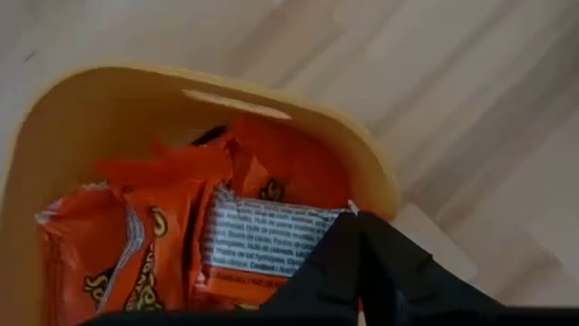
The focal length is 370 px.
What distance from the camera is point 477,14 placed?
5.65 inches

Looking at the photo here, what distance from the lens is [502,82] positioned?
144 millimetres

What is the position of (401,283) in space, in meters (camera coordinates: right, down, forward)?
(0.020, 0.021, 0.064)

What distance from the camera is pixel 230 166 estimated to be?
0.112 metres

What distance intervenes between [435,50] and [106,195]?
13.0 cm

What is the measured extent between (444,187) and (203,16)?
12.1 centimetres

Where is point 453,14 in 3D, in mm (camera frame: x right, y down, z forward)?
(66, -60, 144)

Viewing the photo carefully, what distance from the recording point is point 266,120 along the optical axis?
0.120 meters

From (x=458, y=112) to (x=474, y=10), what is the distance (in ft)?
0.136

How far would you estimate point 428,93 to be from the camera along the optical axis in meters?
0.147

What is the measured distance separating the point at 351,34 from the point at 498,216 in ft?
0.314

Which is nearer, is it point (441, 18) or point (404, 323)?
point (404, 323)

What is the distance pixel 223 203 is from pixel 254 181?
0.036 ft

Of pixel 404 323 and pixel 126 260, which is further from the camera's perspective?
pixel 126 260

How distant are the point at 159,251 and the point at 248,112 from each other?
49 mm

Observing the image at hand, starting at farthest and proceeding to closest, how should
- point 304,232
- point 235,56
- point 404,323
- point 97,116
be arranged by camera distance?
point 235,56 → point 97,116 → point 304,232 → point 404,323

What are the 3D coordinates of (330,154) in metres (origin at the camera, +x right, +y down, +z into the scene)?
(0.013, -0.003, 0.121)

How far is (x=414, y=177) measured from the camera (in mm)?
149

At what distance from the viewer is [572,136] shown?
14.2 centimetres

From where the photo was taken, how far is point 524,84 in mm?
143

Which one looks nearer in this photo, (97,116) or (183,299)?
(183,299)

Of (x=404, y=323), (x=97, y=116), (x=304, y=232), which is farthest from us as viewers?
(x=97, y=116)

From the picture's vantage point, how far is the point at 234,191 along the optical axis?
0.110 metres
